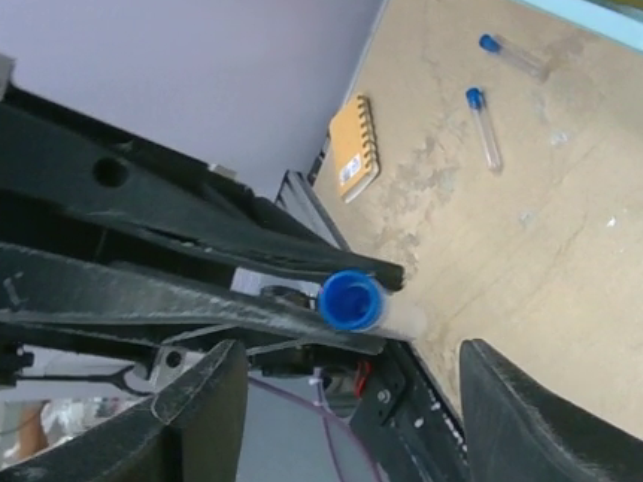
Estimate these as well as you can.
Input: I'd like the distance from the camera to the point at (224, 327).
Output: 7.9 inches
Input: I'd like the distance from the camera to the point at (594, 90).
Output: 18.9 inches
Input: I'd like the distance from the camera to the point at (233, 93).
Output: 32.2 inches
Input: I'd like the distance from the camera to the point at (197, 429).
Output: 3.9 inches
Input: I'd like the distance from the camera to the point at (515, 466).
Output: 3.5 inches
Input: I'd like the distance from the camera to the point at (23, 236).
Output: 6.9 inches
